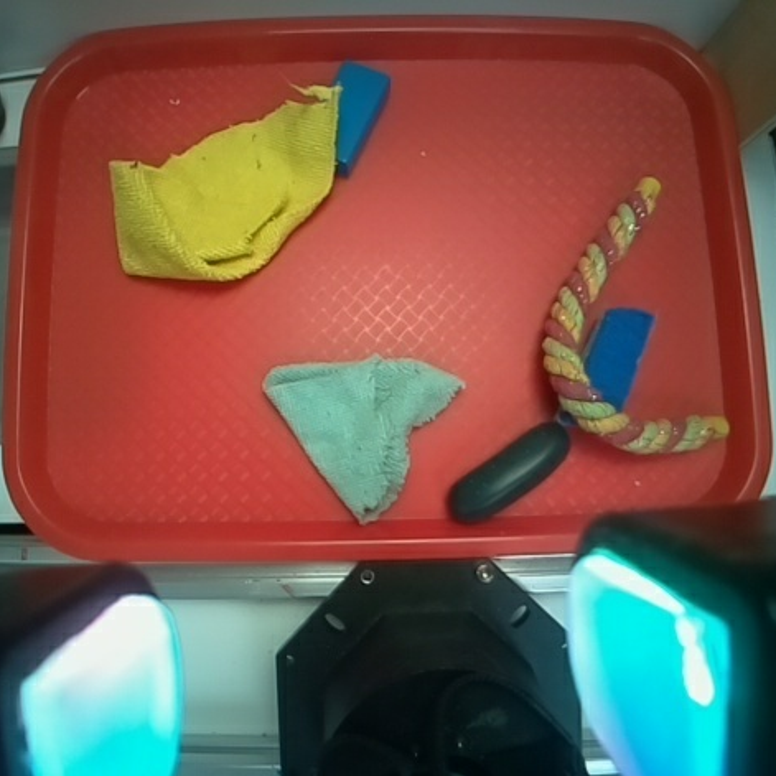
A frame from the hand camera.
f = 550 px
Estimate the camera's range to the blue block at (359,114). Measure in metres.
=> Somewhere near 0.291 m.
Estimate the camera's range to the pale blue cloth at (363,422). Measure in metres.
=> Somewhere near 0.275 m.
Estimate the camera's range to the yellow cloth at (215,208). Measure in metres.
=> Somewhere near 0.288 m.
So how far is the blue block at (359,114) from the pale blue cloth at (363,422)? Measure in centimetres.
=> Straight line: 16.8 cm.
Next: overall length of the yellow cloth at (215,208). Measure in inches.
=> Looks like 4.9 in.
